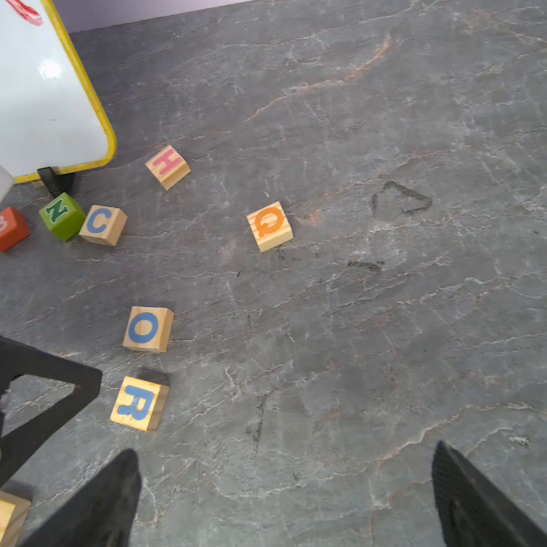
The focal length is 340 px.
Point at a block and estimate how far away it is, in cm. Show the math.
Location: (139, 404)
Endpoints: (118, 397), (162, 410)
Span in pixels = sqrt((162 - 118)^2 + (410 - 397)^2) = 46 px
True span ≈ 3.3 cm
Distance from the camera = focal length * true span / span in pixels = 340 * 3.3 / 46 = 24.4 cm
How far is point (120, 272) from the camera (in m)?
0.300
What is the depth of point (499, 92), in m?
0.316
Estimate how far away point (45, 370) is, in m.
0.158
